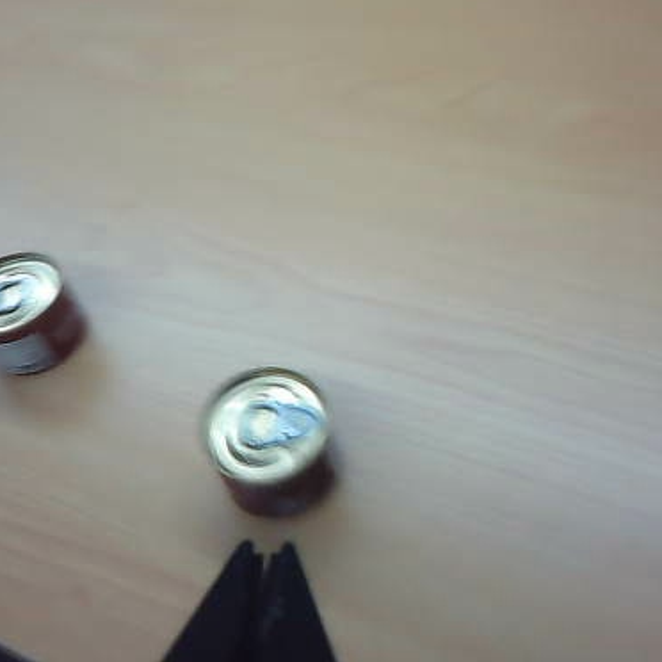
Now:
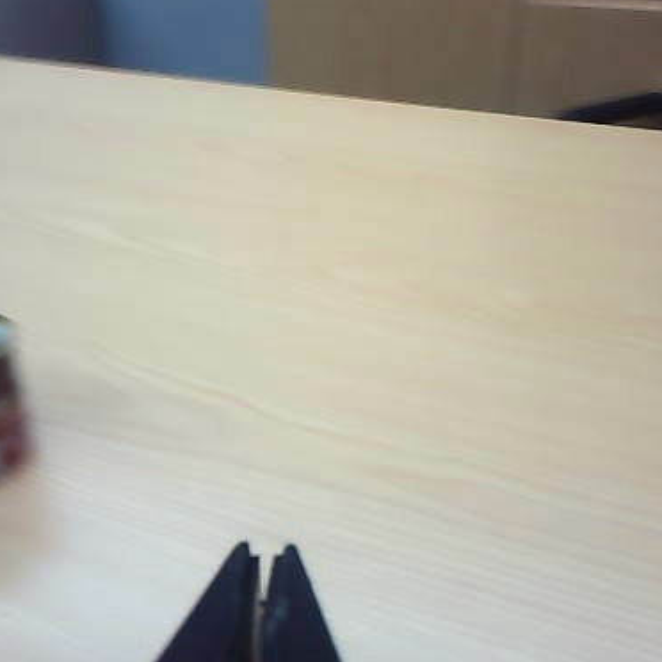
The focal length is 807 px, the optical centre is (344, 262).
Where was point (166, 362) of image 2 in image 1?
[206, 224]
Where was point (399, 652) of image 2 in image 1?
[424, 540]
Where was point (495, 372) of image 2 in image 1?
[546, 218]
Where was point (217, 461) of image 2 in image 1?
[257, 338]
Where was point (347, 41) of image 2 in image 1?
out of view
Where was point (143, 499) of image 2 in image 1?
[187, 382]
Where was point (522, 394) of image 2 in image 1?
[573, 244]
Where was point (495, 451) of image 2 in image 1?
[537, 315]
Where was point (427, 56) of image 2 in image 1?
out of view
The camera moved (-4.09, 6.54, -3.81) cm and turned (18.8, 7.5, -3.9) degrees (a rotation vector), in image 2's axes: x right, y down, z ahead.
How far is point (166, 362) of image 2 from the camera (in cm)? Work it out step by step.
In image 1: (206, 224)
Lens distortion: small
Corrected for the turn = (206, 224) rotated by (-18.8, -7.5, 3.9) degrees = (79, 484)
Disparity in y = 484 - 362 = 122 px
Pixels from centre = 484 - 262 = 222 px
Depth = (focal length * move down - pixels from centre * move ahead) / disparity = (807 * 6.54 - 222 * (-3.81)) / 122 = (5277.78 - (-845.82)) / 122 = 6123.6 / 122 = 50.2 cm
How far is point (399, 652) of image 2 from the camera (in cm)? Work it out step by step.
In image 1: (424, 540)
Lens distortion: small
Corrected for the turn = (424, 540) rotated by (-18.8, -7.5, 3.9) degrees = (289, 889)
Disparity in y = 889 - 652 = 237 px
Pixels from centre = 889 - 262 = 627 px
Depth = (focal length * move down - pixels from centre * move ahead) / disparity = (807 * 6.54 - 627 * (-3.81)) / 237 = (5277.78 - (-2388.87)) / 237 = 7666.65 / 237 = 32.3 cm
